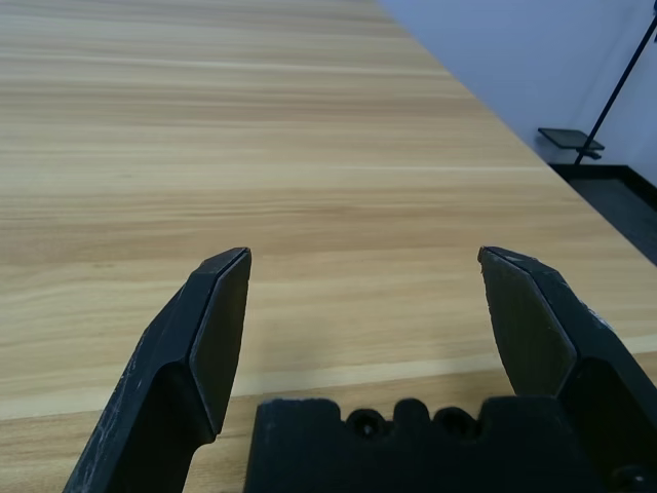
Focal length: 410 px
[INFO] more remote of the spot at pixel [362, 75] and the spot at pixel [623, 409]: the spot at pixel [362, 75]
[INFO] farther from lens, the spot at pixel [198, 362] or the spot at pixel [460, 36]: the spot at pixel [460, 36]
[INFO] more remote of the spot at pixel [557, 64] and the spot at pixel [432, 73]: the spot at pixel [557, 64]
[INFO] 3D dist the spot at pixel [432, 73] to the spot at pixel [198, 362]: 50.7 cm
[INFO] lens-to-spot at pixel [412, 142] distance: 33.8 cm
